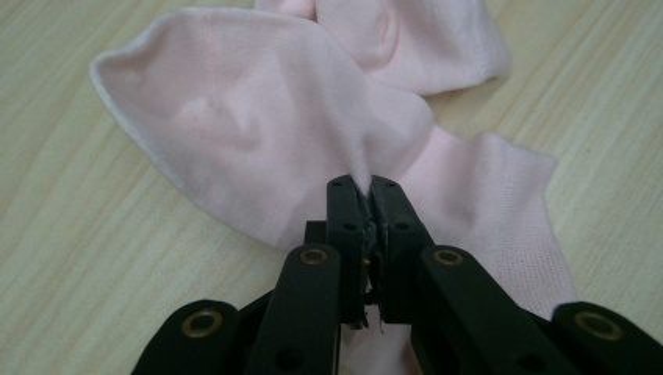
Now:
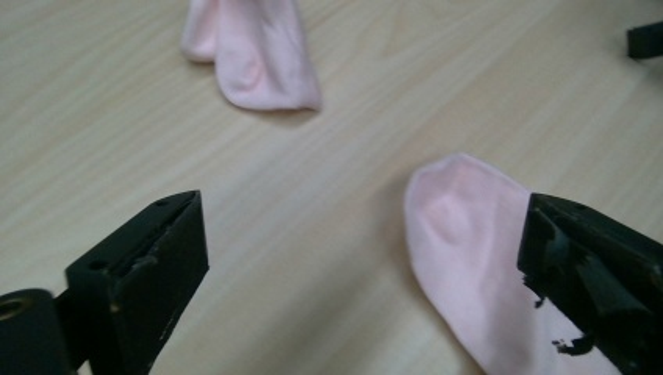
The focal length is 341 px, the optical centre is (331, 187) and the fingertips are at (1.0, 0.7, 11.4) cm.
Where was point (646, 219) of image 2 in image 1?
out of view
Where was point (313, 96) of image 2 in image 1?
[505, 55]
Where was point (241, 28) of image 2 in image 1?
out of view
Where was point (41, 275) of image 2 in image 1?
out of view
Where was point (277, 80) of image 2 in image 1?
[441, 38]
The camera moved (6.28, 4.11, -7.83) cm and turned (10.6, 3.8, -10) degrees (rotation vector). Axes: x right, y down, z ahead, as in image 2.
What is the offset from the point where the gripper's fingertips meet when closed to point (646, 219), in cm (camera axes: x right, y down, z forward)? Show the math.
Match in image 1: out of view, so can't triangulate
Depth ≈ 19.8 cm
Right of the camera ≈ 18.5 cm
Down from the camera ≈ 1.9 cm
From the fingertips = (right, down, depth) − fingertips = (18.5, 1.9, 19.8) − (1.0, 0.7, 11.4) = (17.5, 1.2, 8.4) cm
If I closed now, would that point be between the fingertips? no
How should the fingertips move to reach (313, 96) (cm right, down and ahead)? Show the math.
Match in image 1: (505, 55)
Lens distortion: small
Corrected for the turn = (505, 55) rotated by (-10.6, -3.8, 10) degrees = (484, 153)
Disparity in x = 484 − 313 = 171 px
Pixels from centre = 484 − 331 = 153 px
Depth = (focal length × move right − pixels from centre × move ahead) ÷ disparity = (341 × 6.28 − 153 × (-7.83)) ÷ 171 = (2141.48 − (-1197.99)) ÷ 171 = 3339.47 ÷ 171 = 19.5 cm
Right of the camera = (x − centre x) × depth ÷ focal length = (313 − 331) × 19.5 ÷ 341 = -1.0 cm
Down from the camera = (y − centre y) × depth ÷ focal length = (96 − 187) × 19.5 ÷ 341 = -5.2 cm
From the fingertips = (right, down, depth) − fingertips = (-1.0, -5.2, 19.5) − (1.0, 0.7, 11.4) = (-2.0, -5.9, 8.1) cm
If I closed now, would that point be between the fingertips? no
